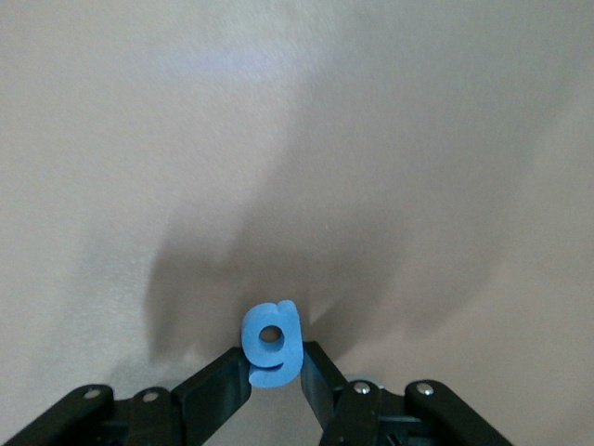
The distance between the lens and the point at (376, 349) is 16 centimeters.
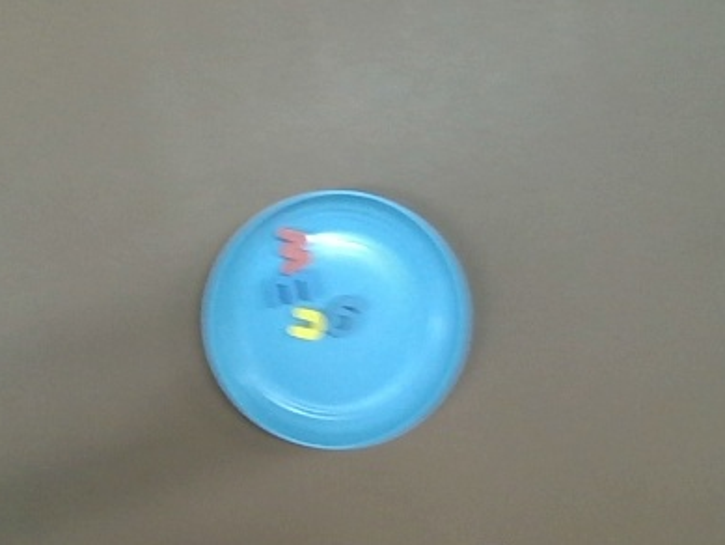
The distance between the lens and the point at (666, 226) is 58 centimeters.
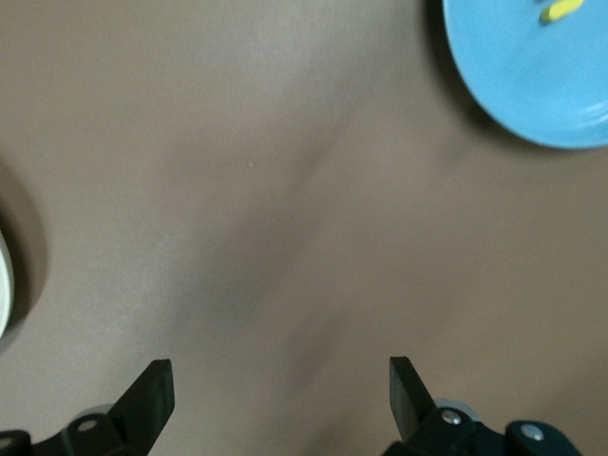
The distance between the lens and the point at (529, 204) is 27 centimeters.
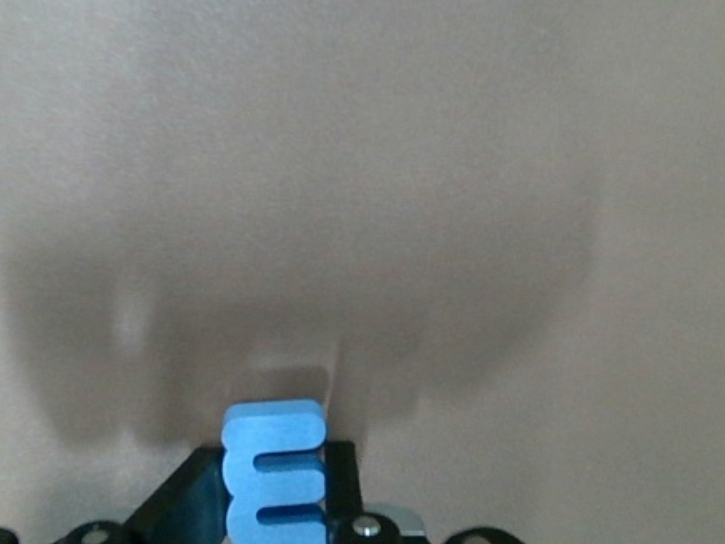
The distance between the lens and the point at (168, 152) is 14 centimeters.
